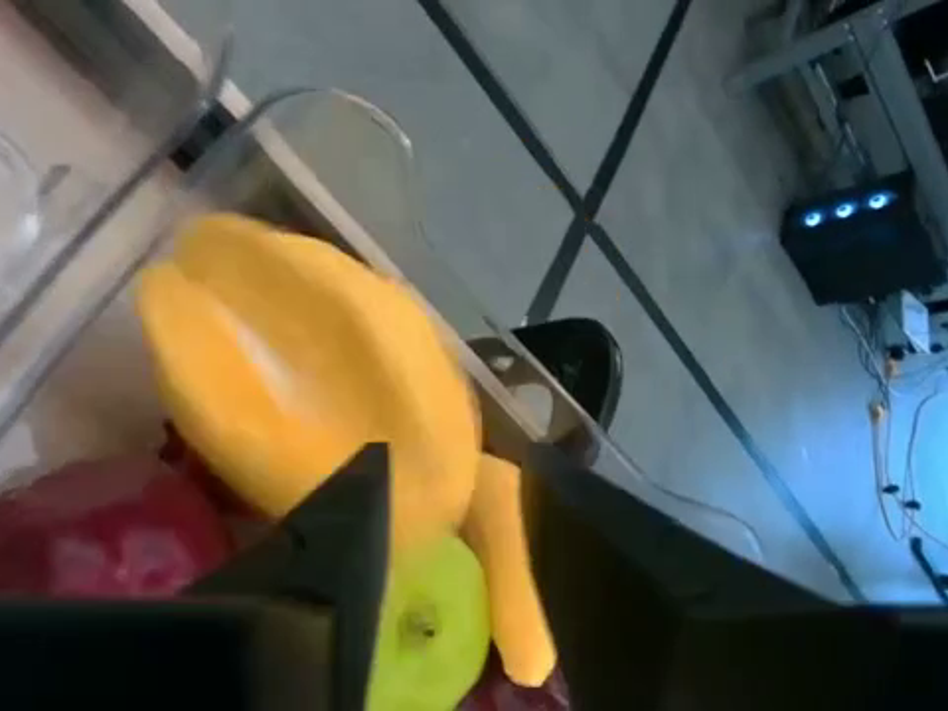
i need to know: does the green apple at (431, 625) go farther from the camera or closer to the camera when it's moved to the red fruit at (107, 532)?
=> Closer
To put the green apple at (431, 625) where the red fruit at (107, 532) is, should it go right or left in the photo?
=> Left
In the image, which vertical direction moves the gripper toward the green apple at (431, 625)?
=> Down
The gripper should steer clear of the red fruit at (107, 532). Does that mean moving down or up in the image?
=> Up
